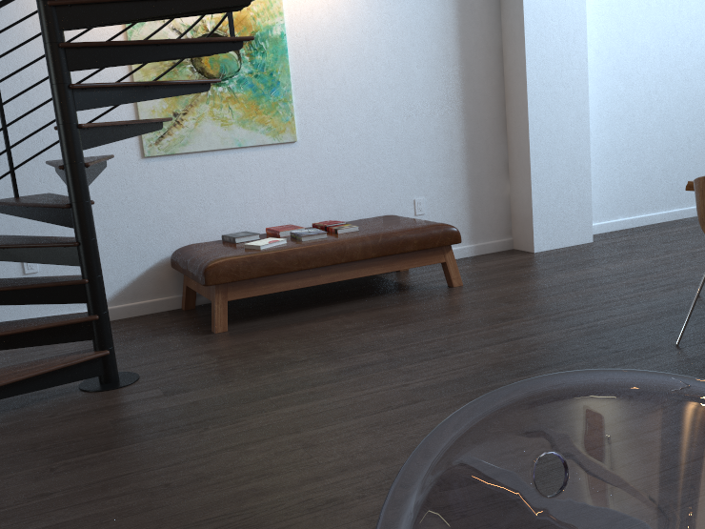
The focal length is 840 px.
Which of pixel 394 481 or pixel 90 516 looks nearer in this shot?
pixel 394 481

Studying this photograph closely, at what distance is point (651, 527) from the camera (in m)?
0.75

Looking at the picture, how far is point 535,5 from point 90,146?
378 cm

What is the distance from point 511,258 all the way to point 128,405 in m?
3.60

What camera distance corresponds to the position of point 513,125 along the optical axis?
680cm

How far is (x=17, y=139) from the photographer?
540cm

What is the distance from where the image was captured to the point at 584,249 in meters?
6.75

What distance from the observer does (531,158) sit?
666cm

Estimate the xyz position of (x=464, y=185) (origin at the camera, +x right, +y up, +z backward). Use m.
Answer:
(0.90, 0.63, -6.79)

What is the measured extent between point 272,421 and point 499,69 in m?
4.20

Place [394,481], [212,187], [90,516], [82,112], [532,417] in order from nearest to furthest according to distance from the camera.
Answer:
[394,481], [532,417], [90,516], [82,112], [212,187]

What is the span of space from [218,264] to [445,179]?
233 cm

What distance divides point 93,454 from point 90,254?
1165mm

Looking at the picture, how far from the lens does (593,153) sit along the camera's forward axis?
7.29 meters

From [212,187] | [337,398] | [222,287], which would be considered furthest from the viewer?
[212,187]

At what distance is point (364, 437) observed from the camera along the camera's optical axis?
3304 mm

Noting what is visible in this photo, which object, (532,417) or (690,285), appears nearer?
(532,417)

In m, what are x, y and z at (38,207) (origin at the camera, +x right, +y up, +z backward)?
(-1.61, 0.29, -4.39)

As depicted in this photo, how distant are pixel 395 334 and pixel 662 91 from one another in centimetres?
420

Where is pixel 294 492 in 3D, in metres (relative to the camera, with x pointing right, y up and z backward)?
(-0.20, -0.78, -2.87)

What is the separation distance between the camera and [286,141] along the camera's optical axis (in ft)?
20.1

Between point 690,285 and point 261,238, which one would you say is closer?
point 690,285

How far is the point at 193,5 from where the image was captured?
13.4ft
